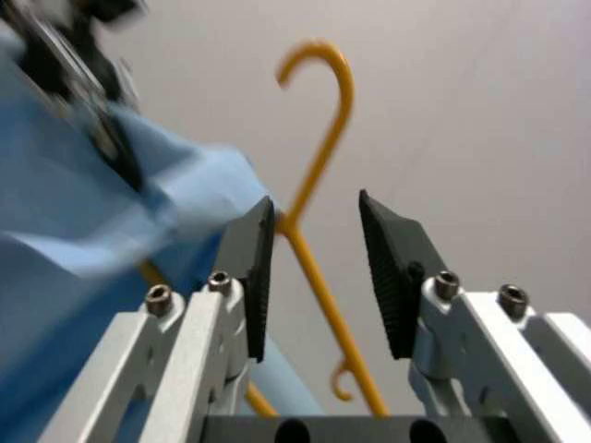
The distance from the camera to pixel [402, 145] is 29 inches.
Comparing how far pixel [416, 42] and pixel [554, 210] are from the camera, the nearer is pixel [554, 210].
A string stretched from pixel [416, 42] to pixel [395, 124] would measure 6 inches.
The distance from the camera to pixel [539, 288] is 23 inches.
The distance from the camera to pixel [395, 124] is 30 inches.
